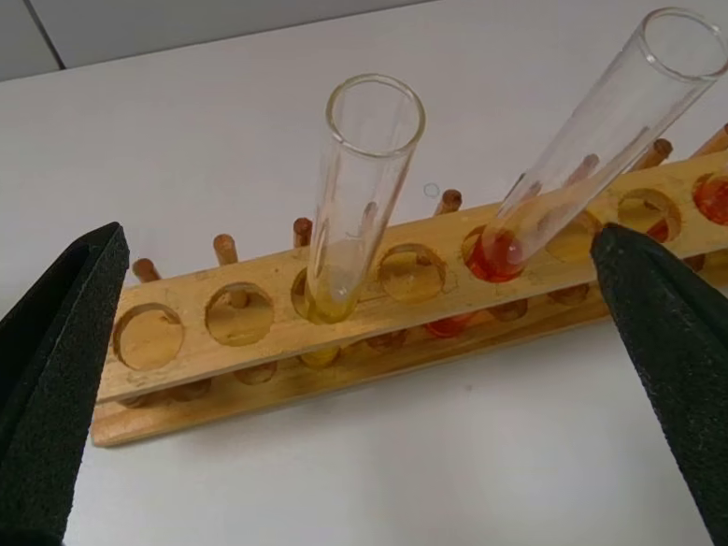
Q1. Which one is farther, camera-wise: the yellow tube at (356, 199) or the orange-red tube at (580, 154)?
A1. the orange-red tube

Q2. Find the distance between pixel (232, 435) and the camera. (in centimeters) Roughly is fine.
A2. roughly 27 cm

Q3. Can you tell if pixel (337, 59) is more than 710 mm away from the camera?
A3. no

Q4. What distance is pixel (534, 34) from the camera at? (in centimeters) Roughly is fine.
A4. roughly 37 cm

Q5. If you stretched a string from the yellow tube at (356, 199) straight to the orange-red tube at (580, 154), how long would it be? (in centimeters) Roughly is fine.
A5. roughly 6 cm

